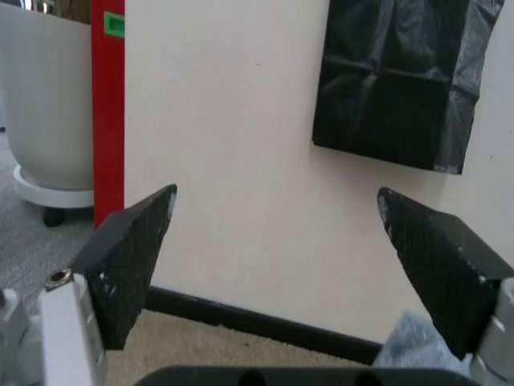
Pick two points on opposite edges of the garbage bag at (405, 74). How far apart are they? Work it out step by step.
Physical span ≈ 27.7 cm
Endpoints: (323, 61), (479, 87)
Span in pixels = √((479 − 323)² + (87 − 61)²) = 158 px
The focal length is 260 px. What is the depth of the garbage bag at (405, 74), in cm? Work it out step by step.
Depth = focal length × physical span / span in pixels = 260 × 27.7 / 158 = 45.6 cm
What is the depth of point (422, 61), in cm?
44.6
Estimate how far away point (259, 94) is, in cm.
54.2
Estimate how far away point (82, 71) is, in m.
0.747
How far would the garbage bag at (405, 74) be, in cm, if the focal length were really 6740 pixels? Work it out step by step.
Depth = focal length × physical span / span in pixels = 6740 × 27.7 / 158 = 1181.6 cm
